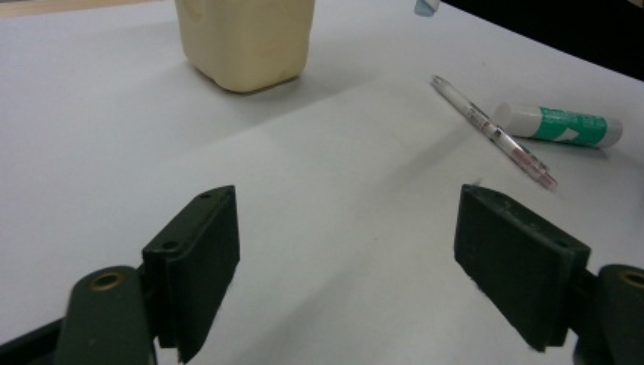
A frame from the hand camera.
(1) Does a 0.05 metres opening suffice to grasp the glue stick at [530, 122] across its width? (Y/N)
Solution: Y
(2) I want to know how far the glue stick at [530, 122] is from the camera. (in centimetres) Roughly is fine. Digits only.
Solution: 26
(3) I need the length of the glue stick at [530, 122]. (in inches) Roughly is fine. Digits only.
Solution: 4
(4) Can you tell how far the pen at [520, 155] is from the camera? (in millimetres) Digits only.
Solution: 246
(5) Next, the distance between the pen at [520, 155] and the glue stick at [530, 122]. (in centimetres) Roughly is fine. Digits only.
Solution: 3
